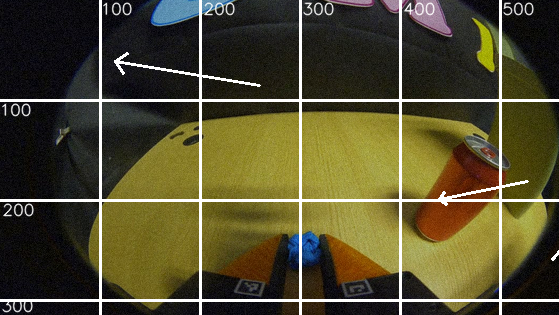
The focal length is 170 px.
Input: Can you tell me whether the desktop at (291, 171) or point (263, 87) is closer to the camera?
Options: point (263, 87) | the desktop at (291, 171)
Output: the desktop at (291, 171)
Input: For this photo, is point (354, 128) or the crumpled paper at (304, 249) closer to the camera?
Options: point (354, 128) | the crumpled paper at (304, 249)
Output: the crumpled paper at (304, 249)
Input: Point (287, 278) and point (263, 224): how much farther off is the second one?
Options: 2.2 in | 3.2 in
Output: 2.2 in
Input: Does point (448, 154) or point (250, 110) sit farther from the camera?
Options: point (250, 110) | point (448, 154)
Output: point (250, 110)
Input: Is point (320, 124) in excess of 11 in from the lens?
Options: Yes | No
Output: Yes
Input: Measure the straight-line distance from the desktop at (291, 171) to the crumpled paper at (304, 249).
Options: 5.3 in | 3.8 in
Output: 5.3 in
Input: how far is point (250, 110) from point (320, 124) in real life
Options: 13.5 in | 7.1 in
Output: 7.1 in
